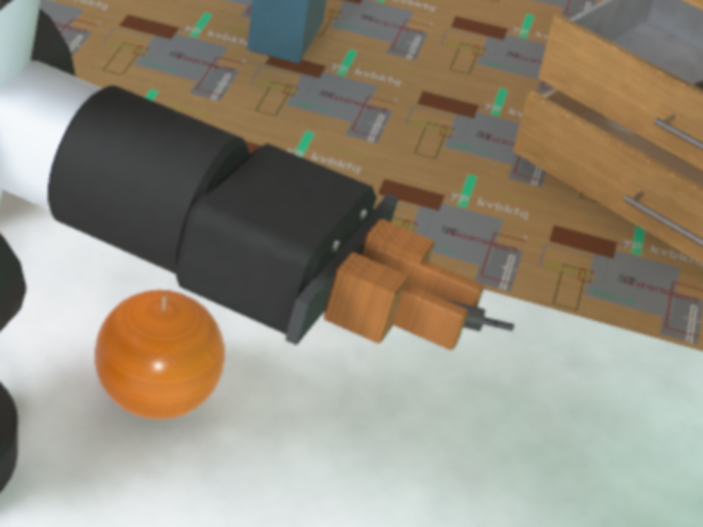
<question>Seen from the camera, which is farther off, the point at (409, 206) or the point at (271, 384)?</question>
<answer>point at (409, 206)</answer>
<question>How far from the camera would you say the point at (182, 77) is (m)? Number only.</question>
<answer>2.53</answer>
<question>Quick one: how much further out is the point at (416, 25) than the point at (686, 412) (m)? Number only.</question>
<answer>1.73</answer>
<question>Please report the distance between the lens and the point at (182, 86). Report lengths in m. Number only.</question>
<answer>2.51</answer>
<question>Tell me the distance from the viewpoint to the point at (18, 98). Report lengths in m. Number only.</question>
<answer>0.69</answer>
